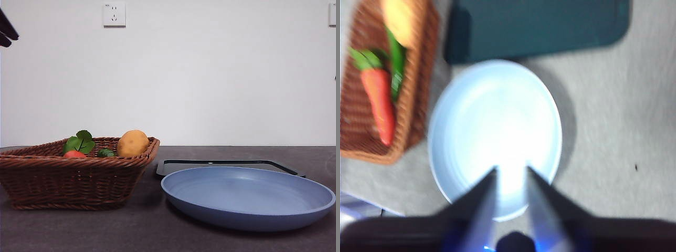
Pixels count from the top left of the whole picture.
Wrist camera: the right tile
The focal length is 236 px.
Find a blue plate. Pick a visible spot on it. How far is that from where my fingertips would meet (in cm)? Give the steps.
Where the fingertips would meet: pixel (514, 182), depth ≈ 12.3 cm
Blue plate: pixel (498, 126), depth ≈ 31.9 cm
Ahead = object depth − fingertip depth = 31.9 − 12.3 = 19.6 cm
Right of the fingertips ≈ -2.0 cm
Down from the fingertips ≈ -2.8 cm
Straight-line distance = √(ahead² + right² + down²) = √(19.6² + (-2.0)² + (-2.8)²) = 19.9 cm
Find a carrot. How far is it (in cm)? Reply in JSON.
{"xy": [378, 102], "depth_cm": 38.8}
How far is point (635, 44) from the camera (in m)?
0.246
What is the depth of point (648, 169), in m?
0.228
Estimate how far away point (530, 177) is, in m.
0.114
